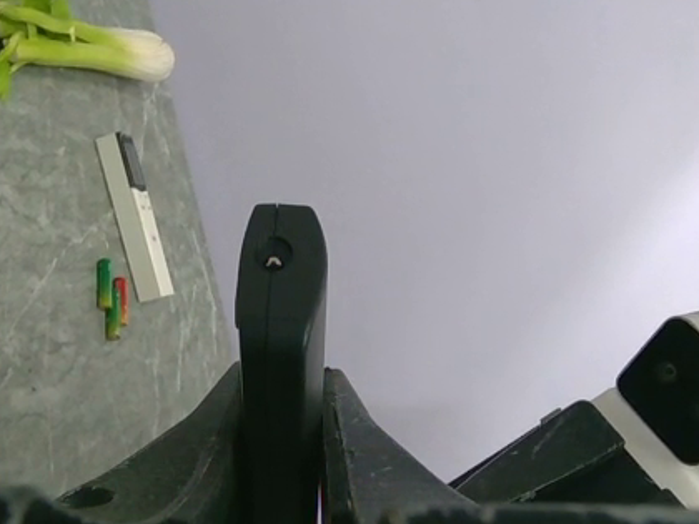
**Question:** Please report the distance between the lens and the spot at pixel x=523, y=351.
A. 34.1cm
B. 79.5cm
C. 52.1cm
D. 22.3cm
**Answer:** B. 79.5cm

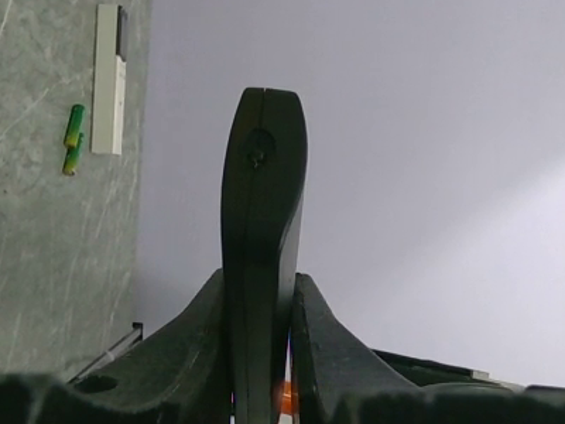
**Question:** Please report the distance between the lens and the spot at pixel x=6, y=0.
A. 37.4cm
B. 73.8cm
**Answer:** A. 37.4cm

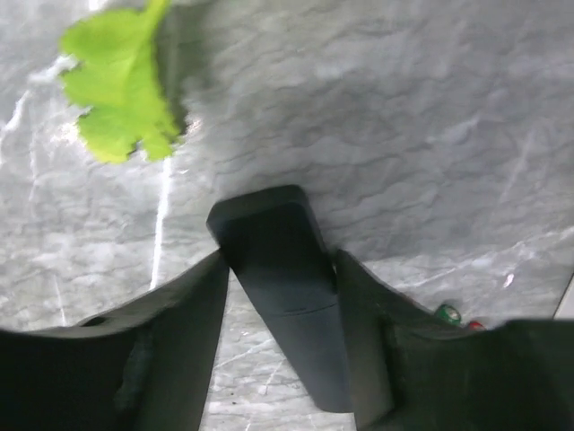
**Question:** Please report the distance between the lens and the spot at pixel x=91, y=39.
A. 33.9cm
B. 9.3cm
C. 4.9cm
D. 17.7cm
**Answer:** B. 9.3cm

